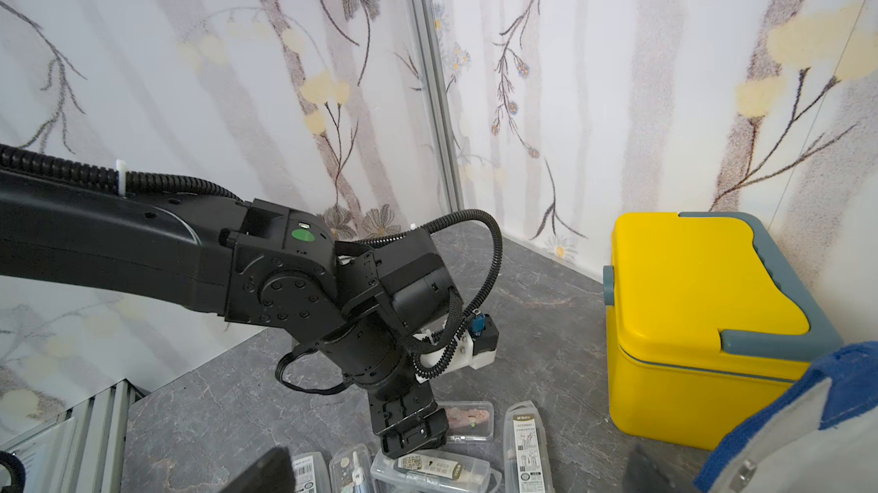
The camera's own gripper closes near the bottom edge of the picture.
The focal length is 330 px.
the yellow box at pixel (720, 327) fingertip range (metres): 0.301
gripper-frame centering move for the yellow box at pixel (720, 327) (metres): 0.229 to the right, 0.076 down
